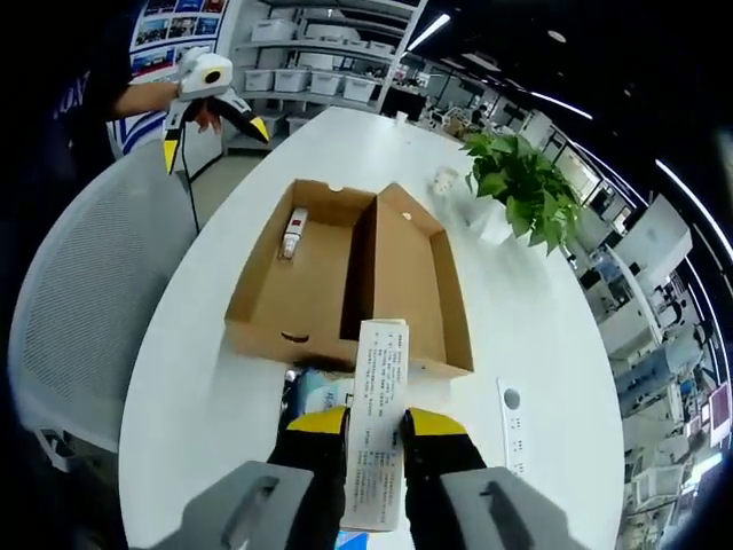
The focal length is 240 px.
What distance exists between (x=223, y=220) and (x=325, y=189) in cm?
21.1

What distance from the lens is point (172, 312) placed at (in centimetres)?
26.1

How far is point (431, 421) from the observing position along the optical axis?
92 mm

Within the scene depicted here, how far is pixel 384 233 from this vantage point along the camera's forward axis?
0.354m

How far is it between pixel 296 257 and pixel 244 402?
243mm

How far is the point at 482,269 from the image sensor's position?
52.8 cm

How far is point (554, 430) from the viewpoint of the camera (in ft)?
1.086

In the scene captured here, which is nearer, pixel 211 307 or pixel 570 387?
pixel 211 307

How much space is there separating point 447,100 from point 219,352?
6.597 m

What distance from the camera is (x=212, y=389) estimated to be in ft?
0.762

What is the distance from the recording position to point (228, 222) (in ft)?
1.264

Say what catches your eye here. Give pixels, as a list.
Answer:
- white mesh chair [80, 332]

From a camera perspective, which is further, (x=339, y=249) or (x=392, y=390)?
(x=339, y=249)

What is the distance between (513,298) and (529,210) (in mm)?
213

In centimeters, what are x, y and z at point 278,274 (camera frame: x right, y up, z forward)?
(-15.4, 3.5, 35.5)

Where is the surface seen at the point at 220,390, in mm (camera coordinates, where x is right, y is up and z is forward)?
(-193, -114, 236)

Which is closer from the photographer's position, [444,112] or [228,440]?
[228,440]

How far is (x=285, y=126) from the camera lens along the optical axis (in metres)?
1.967
